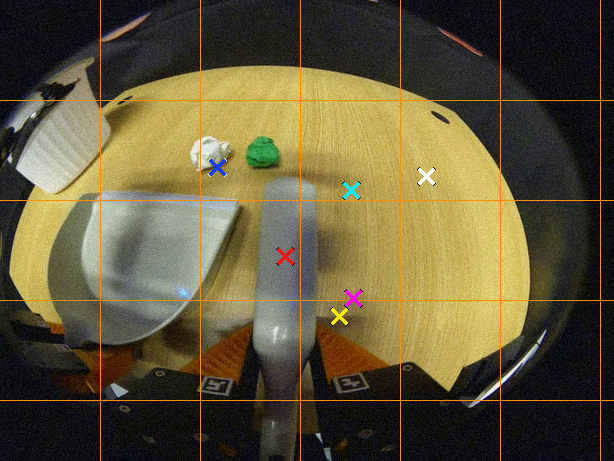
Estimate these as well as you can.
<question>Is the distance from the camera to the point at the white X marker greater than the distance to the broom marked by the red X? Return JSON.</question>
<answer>{"value": true}</answer>
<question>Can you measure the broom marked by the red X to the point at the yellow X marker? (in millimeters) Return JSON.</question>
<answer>{"value_mm": 78}</answer>
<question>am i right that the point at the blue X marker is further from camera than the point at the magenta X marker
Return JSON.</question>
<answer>{"value": true}</answer>
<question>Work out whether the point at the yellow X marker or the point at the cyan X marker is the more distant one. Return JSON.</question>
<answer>{"value": "point at the cyan X marker"}</answer>
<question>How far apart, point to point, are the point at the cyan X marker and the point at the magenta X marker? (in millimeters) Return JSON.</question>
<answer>{"value_mm": 114}</answer>
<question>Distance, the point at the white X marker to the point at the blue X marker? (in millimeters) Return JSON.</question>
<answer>{"value_mm": 251}</answer>
